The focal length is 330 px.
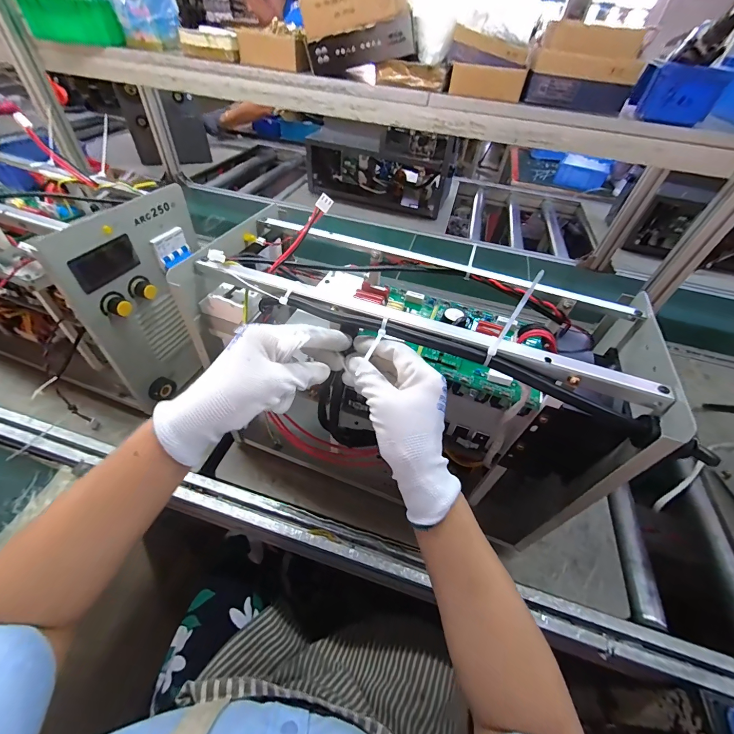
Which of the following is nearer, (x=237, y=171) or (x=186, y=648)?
(x=186, y=648)

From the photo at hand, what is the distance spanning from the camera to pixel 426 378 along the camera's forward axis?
0.899 feet

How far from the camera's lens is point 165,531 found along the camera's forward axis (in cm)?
73.0

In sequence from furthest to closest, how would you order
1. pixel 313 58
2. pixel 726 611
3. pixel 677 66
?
pixel 313 58, pixel 677 66, pixel 726 611

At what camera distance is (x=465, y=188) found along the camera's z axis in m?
1.545

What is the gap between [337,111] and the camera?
68.4cm

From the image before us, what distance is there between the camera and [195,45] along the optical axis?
0.702m

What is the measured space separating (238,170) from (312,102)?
1.099 metres

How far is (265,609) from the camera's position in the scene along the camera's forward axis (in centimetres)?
55.9

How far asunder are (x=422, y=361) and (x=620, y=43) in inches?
27.33

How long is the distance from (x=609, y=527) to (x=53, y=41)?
145.4 centimetres

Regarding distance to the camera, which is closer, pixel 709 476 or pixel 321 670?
pixel 321 670

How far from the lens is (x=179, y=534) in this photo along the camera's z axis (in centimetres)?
73.2

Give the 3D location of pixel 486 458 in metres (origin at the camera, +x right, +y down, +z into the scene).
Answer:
(0.144, 0.110, 0.394)

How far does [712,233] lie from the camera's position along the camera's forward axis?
617 mm

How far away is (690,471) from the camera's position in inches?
22.67

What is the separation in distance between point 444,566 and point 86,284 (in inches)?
18.85

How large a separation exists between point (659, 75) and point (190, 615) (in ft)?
3.805

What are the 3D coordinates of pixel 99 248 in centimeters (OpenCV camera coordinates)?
(-31.2, -13.9, 38.7)

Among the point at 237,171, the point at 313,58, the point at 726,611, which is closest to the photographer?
the point at 726,611

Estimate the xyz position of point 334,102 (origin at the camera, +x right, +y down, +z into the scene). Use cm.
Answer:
(-6.5, -53.7, 67.4)

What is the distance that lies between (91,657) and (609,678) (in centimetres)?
80.7

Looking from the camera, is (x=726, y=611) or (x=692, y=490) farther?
(x=692, y=490)
